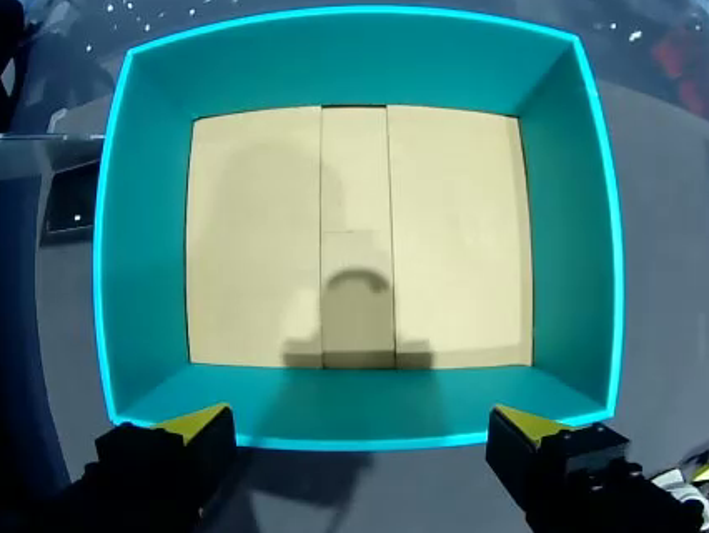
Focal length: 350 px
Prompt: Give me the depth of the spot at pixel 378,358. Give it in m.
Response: Approximately 0.326 meters.

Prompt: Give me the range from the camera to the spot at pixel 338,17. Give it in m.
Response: 0.208 meters, roughly.

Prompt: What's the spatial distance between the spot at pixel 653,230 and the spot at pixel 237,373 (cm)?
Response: Just about 51.0 centimeters.

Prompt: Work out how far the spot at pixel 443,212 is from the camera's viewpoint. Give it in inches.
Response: The depth is 13.0 inches.

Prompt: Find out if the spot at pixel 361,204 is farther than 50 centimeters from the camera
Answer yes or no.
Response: no

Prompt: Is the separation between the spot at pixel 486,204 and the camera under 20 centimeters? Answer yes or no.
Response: no

